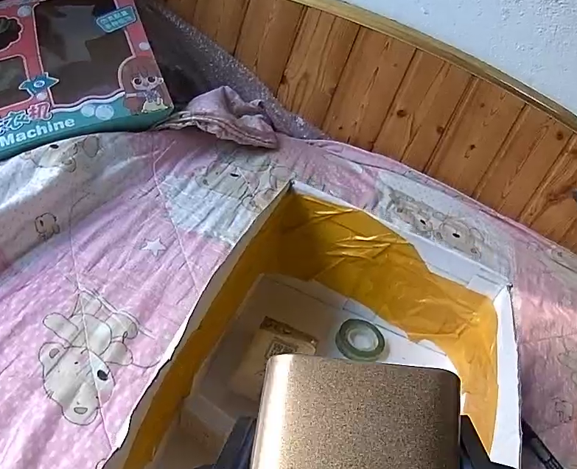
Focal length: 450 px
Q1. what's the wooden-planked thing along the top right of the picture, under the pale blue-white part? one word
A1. wall

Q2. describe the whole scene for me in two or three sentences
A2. the camera looks down at an open white box lined with shiny yellow-brown tape, with a small tan packet and a green and white ring-shaped item inside. a shiny gold-brown rounded block sits at the bottom edge in front of it. the box rests on pink and white bedding with cartoon bears, with a colorful toy package at the upper left and wood paneling behind.

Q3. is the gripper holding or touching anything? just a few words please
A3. nothing that i can see

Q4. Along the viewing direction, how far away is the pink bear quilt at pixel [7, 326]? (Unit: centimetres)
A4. Seen from the camera, the pink bear quilt at pixel [7, 326] lies at a depth of 34.9 cm.

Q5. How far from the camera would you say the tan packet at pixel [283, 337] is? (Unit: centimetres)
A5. The range from the camera to the tan packet at pixel [283, 337] is 38.5 cm.

